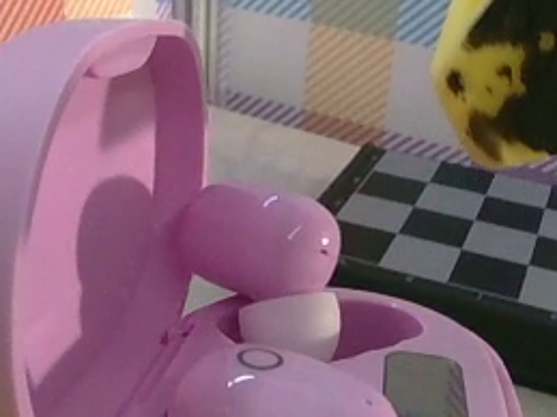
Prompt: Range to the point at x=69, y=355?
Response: ~0.085 m

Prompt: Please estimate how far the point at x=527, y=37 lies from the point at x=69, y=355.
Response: ~0.063 m

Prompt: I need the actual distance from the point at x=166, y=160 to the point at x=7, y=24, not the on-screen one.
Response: ~0.589 m

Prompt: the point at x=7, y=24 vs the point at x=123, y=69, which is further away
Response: The point at x=7, y=24

